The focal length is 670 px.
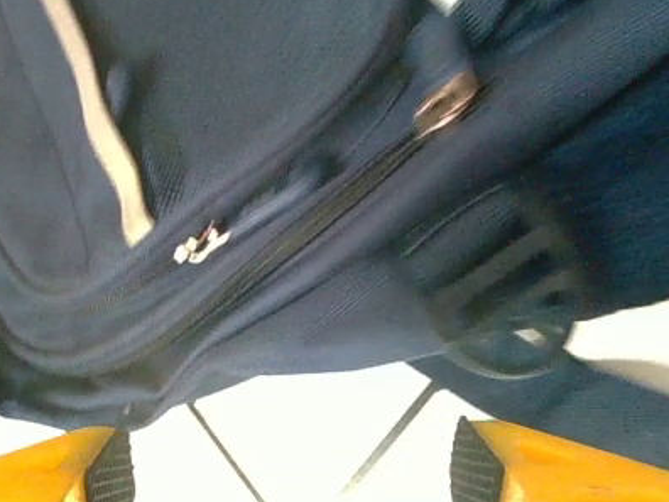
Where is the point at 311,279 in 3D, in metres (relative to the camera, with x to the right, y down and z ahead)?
(-0.006, 0.007, 0.159)

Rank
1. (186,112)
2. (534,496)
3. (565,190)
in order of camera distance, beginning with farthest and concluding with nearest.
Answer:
(186,112)
(565,190)
(534,496)

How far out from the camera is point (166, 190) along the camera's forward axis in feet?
0.600

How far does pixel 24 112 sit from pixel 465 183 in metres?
0.164

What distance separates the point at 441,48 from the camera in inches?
6.03

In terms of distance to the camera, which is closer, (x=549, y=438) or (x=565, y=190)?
(x=549, y=438)

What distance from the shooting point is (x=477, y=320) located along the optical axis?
13.7cm

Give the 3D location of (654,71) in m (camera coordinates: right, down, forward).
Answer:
(0.060, -0.034, 0.128)

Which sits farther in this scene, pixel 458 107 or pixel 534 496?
pixel 458 107

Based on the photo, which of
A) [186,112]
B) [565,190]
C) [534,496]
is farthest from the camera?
[186,112]

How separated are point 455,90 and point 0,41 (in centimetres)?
19.1

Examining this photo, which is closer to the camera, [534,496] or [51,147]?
[534,496]

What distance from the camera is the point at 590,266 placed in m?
0.129

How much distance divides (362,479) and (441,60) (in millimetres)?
123

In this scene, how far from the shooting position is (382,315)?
149 millimetres

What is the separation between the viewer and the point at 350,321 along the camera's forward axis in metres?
0.153

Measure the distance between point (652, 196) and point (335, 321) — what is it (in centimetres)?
7.0

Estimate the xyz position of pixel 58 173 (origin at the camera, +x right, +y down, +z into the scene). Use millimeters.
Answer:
(-90, -25, 209)

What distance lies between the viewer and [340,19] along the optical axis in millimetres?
165

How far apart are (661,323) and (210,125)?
125mm

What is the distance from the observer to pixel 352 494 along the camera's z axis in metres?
0.203

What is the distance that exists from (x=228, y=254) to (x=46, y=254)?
2.69 inches

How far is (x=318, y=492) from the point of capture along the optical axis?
0.208 metres
